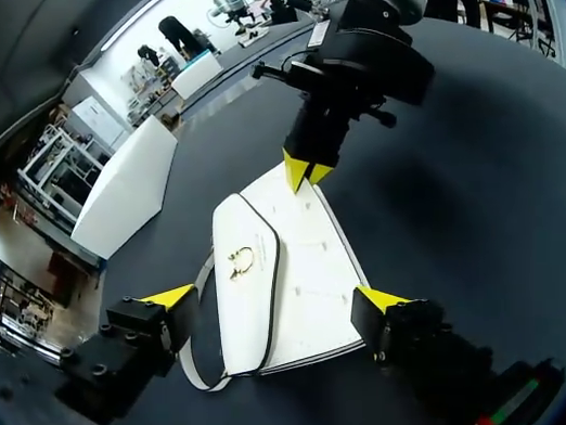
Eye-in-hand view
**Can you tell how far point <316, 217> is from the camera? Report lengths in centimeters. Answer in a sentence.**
The distance from the camera to point <316, 217> is 20.1 cm.

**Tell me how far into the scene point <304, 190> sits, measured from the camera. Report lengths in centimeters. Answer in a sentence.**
In this image, the depth of point <304, 190> is roughly 22.5 cm.

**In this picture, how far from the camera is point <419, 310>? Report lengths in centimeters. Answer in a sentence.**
In this image, the depth of point <419, 310> is roughly 7.4 cm.

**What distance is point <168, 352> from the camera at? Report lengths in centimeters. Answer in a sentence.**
Point <168, 352> sits 6.9 cm from the camera.

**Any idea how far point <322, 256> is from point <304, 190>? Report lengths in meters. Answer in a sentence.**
The 3D distance between point <322, 256> and point <304, 190> comes to 0.076 m.

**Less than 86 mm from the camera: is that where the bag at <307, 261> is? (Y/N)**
N

